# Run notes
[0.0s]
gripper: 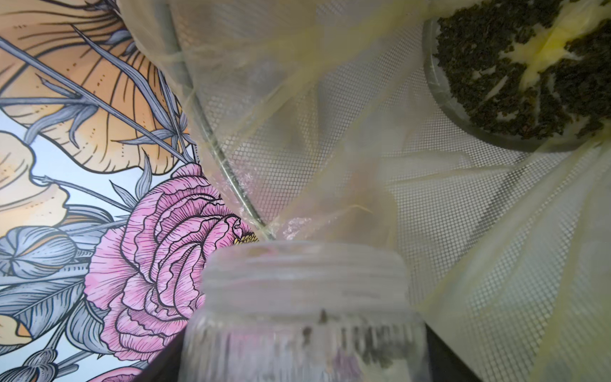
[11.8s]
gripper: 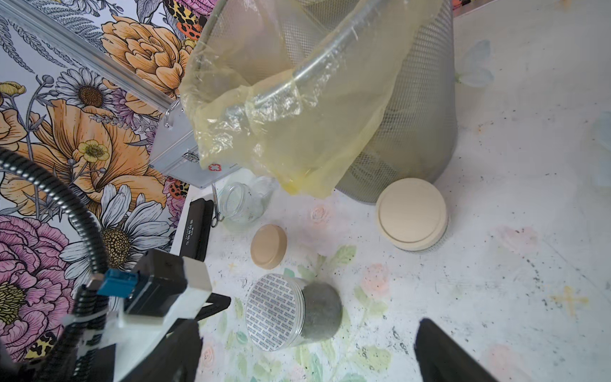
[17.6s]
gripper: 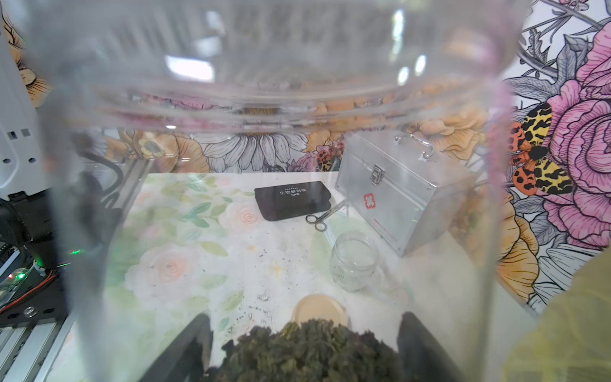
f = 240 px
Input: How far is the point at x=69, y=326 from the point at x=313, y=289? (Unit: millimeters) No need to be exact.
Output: about 331 mm
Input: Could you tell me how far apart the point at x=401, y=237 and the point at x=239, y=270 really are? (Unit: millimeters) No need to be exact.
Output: about 311 mm
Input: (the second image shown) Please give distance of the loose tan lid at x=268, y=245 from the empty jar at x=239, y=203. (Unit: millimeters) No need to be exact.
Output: about 163 mm
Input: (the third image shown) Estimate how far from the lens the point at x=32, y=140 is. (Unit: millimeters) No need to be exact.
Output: about 279 mm
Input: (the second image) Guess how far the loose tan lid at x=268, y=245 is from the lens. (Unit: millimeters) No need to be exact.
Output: about 473 mm
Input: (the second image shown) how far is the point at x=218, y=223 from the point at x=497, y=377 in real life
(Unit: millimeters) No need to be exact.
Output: about 578 mm
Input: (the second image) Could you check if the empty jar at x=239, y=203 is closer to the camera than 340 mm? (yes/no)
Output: no
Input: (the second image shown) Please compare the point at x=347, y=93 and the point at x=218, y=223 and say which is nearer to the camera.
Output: the point at x=347, y=93
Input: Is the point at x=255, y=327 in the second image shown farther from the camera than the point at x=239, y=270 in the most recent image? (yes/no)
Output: no
